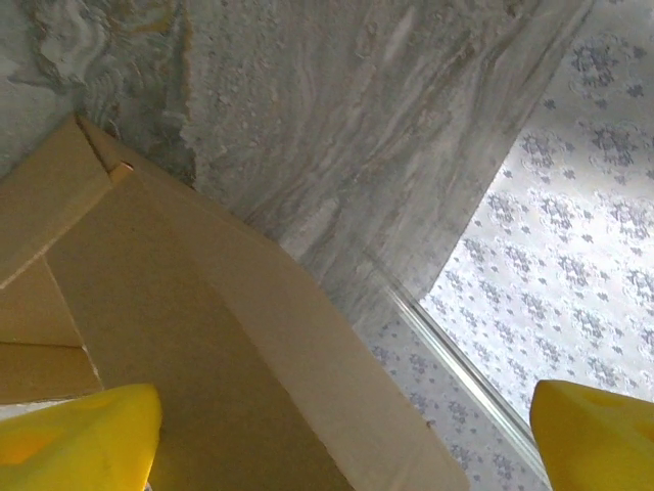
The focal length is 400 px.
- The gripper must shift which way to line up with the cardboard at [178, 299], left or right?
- From what I can see, left.
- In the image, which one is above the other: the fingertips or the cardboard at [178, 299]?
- The cardboard at [178, 299] appears above the fingertips in the image.
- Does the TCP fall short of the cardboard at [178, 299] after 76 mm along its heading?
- No.
